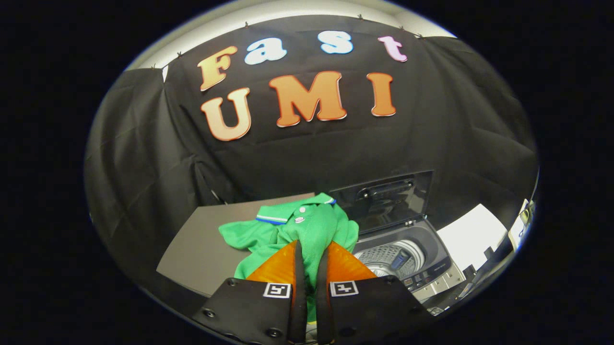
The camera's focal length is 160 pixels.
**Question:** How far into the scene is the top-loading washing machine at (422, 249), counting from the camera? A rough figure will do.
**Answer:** Its depth is about 442 mm.

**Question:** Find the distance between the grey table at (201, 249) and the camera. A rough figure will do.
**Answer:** The camera is 277 mm from the grey table at (201, 249).

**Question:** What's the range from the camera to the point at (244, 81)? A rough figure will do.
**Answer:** The camera is 655 mm from the point at (244, 81).

